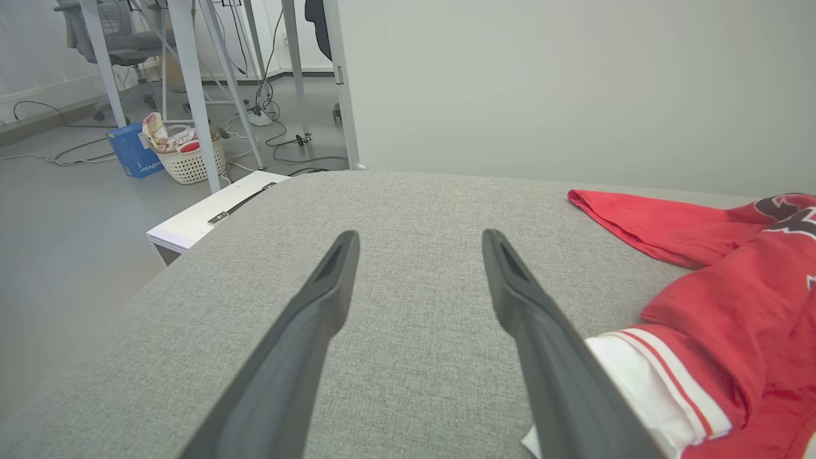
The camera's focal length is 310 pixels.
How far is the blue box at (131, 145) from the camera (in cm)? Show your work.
Physical size ~ 20.8 cm
Opposite edges: (122, 127), (147, 175)
Size in the image = sqrt((147 - 122)**2 + (175 - 127)**2) = 54 px
Distance from the camera = focal length * physical size / size in the image = 310 * 20.8 / 54 = 119.4 cm
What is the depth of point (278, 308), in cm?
24.0
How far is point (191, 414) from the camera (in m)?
0.18
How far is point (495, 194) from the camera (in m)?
0.36
